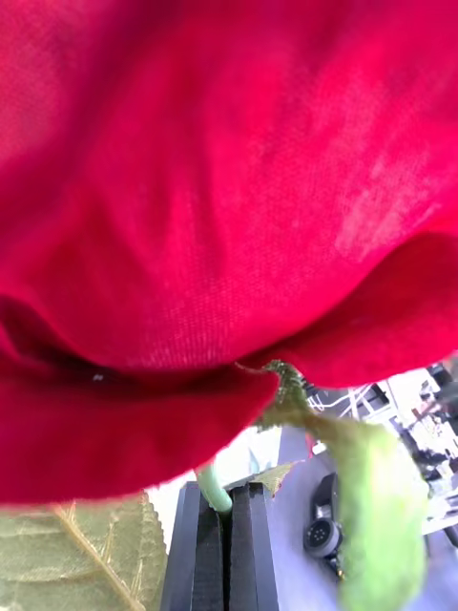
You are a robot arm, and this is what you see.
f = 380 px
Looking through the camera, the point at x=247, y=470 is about 0.6 m away.
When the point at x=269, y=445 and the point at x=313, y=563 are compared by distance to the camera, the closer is the point at x=269, y=445.
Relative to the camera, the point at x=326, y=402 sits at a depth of 3.3 m.
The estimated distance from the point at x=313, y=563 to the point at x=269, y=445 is 1.6 m.
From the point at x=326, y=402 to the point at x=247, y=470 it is 2.9 m.
